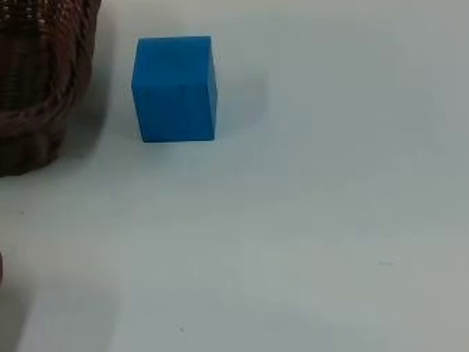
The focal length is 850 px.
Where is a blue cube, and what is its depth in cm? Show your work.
Location: (175, 78)
Endpoints: (172, 38), (176, 140)
Span in the image = sqrt((176 - 172)^2 + (140 - 38)^2) = 102 px
True span: about 6.6 cm
Depth = focal length * true span / span in the image = 850 * 6.6 / 102 = 55.0 cm
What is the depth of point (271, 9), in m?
0.664
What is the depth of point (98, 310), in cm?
48.4
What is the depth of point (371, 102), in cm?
58.6
